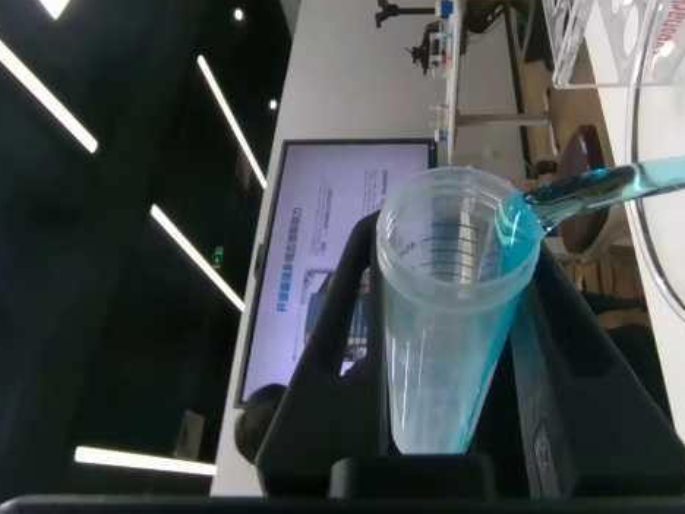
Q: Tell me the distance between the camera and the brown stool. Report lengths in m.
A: around 1.172 m
